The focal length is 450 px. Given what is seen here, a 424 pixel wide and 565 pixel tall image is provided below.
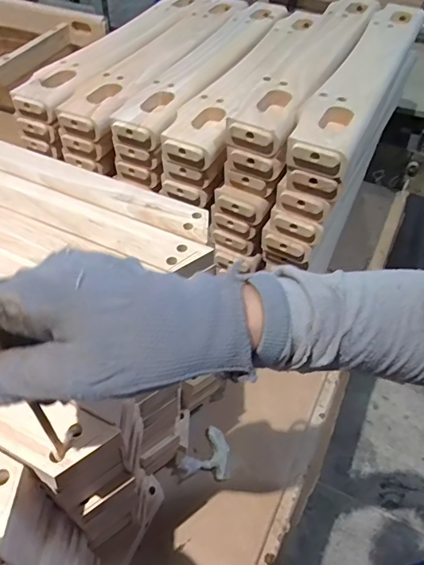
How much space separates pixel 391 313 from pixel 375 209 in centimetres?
76.0

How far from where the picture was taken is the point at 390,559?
3.877 feet

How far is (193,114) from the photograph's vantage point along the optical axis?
1.783ft

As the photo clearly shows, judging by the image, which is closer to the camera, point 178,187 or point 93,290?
point 93,290

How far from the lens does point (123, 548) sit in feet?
1.57

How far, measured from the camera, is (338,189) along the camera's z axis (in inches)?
18.69

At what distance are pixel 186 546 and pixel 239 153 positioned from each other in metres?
0.45

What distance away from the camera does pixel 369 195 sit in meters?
0.95

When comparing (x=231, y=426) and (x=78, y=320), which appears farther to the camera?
(x=231, y=426)

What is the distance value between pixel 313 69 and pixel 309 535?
3.800 feet

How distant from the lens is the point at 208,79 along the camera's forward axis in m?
0.60

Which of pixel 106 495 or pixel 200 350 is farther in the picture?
pixel 106 495

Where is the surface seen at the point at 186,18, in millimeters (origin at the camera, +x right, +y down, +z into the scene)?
(-44, -450, 767)

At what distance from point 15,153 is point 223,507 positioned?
468mm

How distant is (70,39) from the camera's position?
3.750 ft

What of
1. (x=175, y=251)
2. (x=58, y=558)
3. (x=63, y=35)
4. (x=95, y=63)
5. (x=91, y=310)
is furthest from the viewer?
(x=63, y=35)

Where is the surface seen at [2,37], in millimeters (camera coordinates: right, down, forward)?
(-587, -686, 1248)

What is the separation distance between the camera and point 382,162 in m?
1.03

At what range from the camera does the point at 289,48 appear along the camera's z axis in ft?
2.13

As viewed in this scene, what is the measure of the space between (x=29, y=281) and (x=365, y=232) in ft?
2.66

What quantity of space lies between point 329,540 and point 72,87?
1.25 meters

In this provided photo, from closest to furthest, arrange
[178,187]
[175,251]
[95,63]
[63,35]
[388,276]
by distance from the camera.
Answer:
[388,276] → [175,251] → [178,187] → [95,63] → [63,35]

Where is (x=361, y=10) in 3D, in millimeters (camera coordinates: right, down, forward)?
(242, -441, 736)
